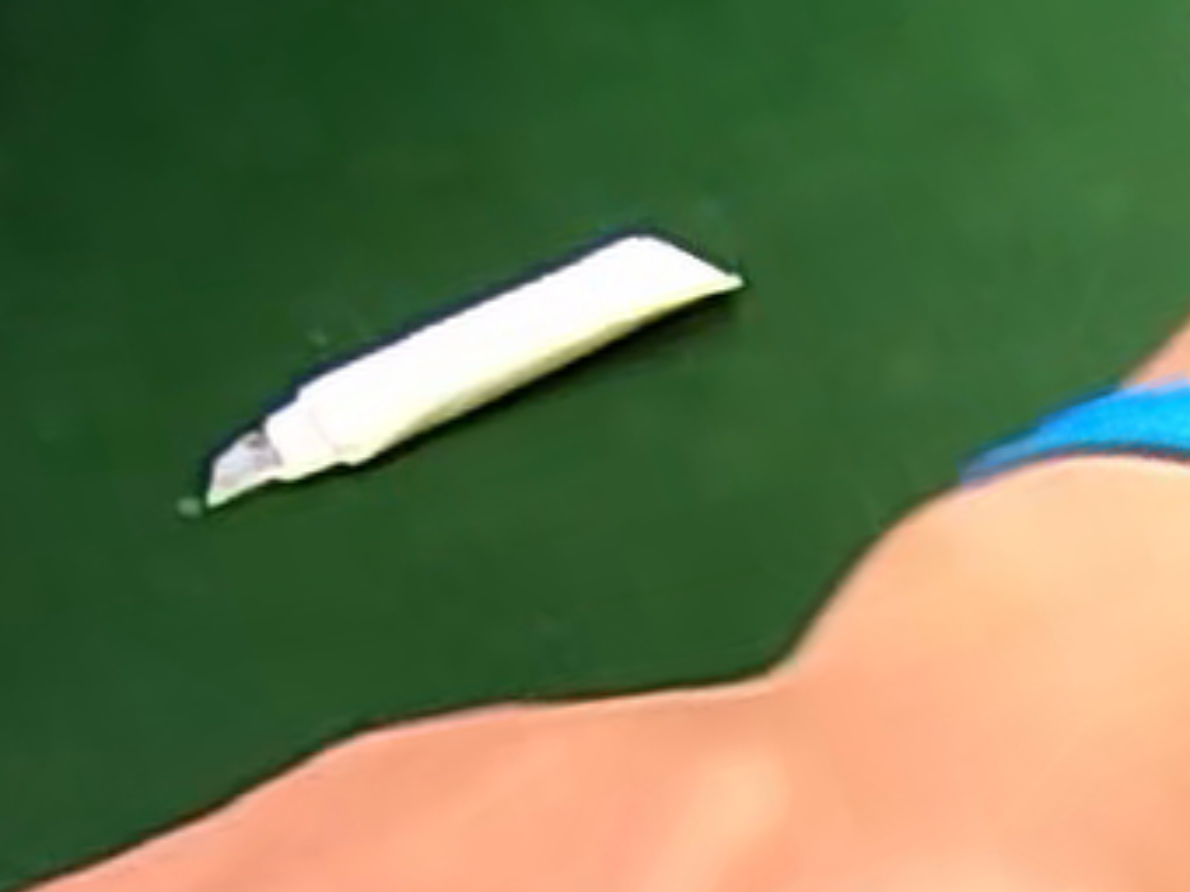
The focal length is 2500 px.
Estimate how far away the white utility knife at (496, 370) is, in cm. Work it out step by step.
Opposite edges: (203, 494), (708, 258)
Actual size across the line of sight ~ 9.2 cm
Size in pixels = sqrt((708 - 203)**2 + (494 - 258)**2) = 557 px
Depth = focal length * actual size / size in pixels = 2500 * 9.2 / 557 = 41.3 cm
